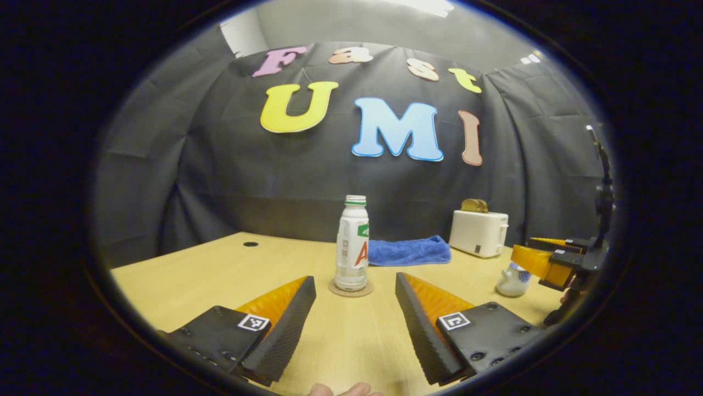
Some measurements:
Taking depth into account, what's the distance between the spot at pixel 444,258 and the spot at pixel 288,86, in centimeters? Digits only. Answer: 96.3
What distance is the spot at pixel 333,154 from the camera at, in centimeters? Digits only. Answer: 60.5
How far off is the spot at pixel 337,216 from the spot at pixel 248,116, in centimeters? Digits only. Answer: 63.6
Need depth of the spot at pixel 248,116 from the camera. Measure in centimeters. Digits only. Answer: 58.8
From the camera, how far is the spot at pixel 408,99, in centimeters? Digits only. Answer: 59.4
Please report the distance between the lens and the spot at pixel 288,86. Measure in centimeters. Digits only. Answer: 58.4
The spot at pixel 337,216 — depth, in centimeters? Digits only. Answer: 62.3
